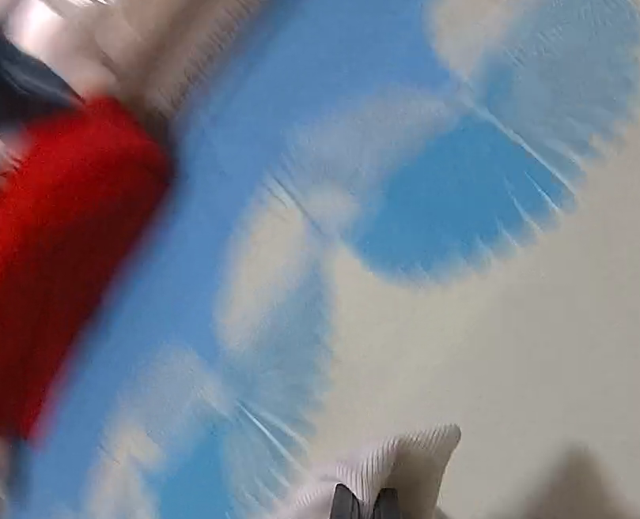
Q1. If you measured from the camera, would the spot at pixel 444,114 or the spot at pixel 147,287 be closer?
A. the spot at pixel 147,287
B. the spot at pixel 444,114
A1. B

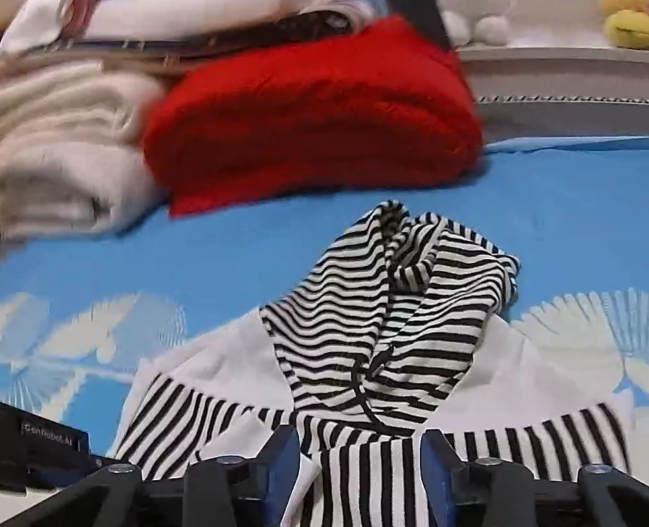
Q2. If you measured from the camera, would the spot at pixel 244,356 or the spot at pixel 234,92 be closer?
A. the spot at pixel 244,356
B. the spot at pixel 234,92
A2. A

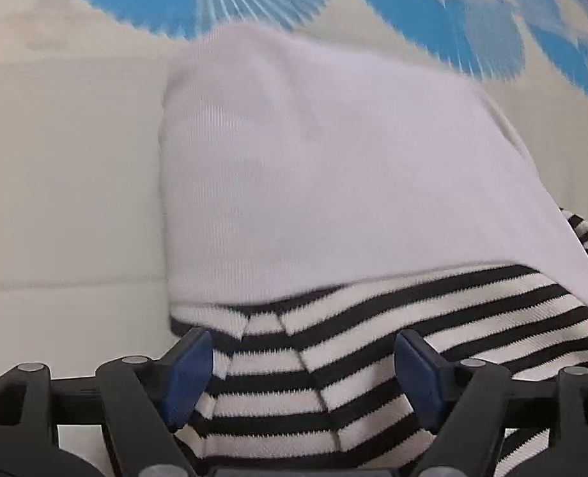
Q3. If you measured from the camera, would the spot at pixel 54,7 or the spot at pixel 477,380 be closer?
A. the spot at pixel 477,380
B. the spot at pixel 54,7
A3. A

